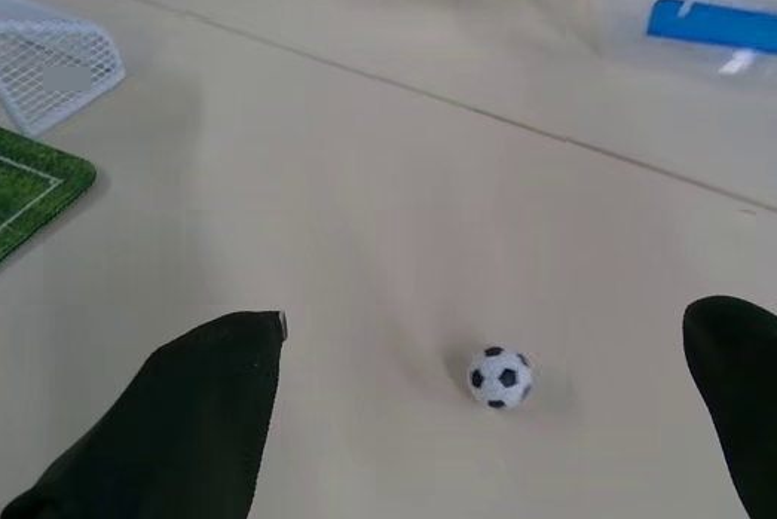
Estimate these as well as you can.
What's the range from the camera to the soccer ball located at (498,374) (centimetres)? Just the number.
20.3
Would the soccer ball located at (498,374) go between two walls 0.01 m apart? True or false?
False.
